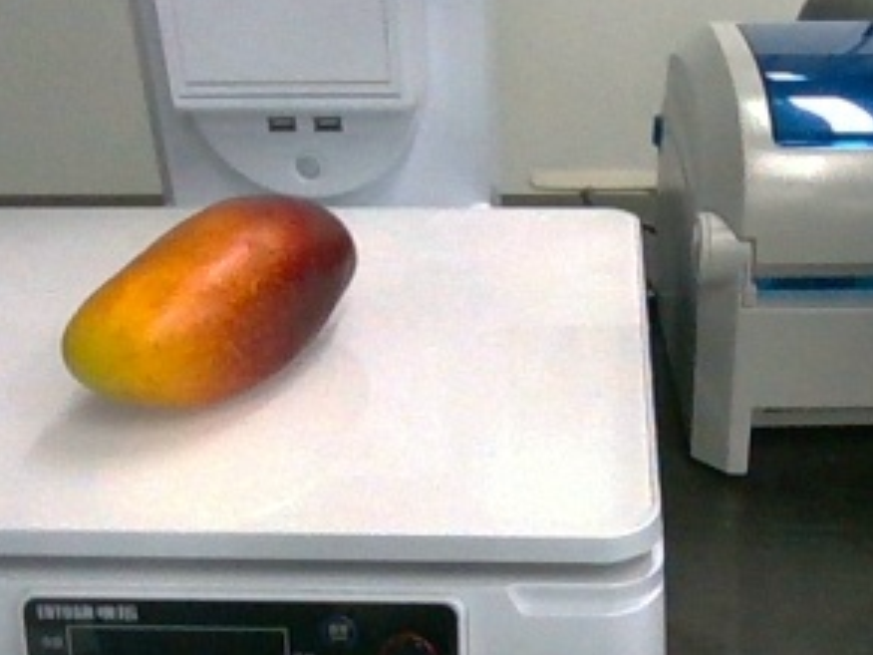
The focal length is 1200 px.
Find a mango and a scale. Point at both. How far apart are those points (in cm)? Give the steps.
Mango: pixel (207, 315), depth: about 39.0 cm
Scale: pixel (115, 557), depth: about 35.6 cm
Difference across the image: about 7.8 cm
Depth difference = 39.0 - 35.6 = 3.4 cm
Straight-line distance = sqrt(difference across the image^2 + depth difference^2) = sqrt(7.8^2 + 3.4^2) = 8.5 cm
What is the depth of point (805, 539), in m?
0.502
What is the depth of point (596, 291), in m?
0.502
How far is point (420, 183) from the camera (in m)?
0.669
